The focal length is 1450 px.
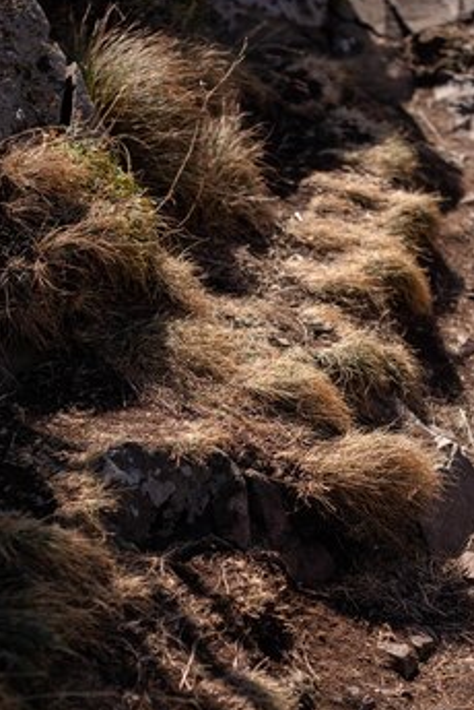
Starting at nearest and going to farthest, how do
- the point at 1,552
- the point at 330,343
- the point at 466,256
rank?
the point at 1,552
the point at 330,343
the point at 466,256

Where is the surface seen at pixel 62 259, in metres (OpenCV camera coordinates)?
(-0.56, -0.31, 4.68)

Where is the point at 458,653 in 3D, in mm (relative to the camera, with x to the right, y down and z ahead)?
(674, 906, 4388)

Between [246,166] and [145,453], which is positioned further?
[246,166]

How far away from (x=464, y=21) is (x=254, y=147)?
210 cm

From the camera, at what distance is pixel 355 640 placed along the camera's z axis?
4.26 m

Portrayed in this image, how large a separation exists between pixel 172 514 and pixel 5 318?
0.84m

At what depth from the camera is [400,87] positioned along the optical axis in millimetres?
7068

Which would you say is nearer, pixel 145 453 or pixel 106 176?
pixel 145 453

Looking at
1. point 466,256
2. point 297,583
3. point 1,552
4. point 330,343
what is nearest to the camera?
point 1,552

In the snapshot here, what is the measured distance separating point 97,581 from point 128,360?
101 centimetres

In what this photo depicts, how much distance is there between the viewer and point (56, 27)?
5.78 metres

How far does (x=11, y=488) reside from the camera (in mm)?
3964

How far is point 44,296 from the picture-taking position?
456cm

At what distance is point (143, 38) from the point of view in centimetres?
598

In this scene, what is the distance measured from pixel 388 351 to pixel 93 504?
162 centimetres

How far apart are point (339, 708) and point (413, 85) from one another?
3.92 metres

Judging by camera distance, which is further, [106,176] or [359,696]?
[106,176]

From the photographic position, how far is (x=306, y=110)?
657 centimetres

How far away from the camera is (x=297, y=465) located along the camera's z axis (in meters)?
4.55

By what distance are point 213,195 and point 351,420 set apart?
1208mm

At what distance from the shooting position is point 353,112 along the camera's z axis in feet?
21.9

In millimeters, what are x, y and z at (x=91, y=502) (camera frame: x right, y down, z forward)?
(-398, 404, 3957)
